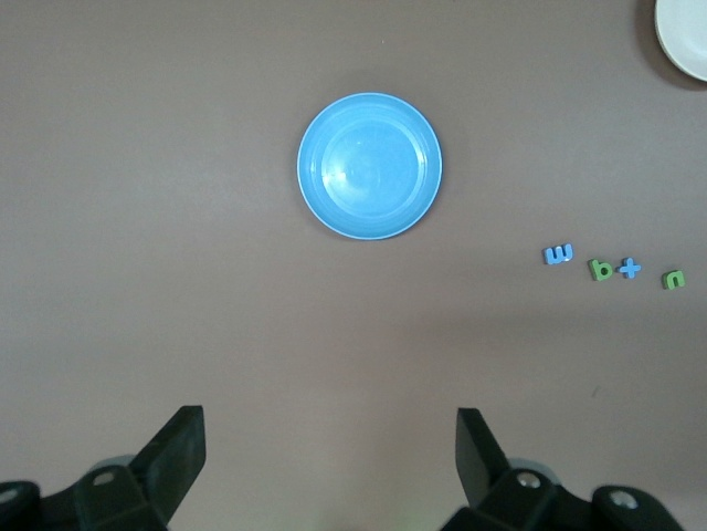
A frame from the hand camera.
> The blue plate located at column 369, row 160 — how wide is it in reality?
about 19.9 cm
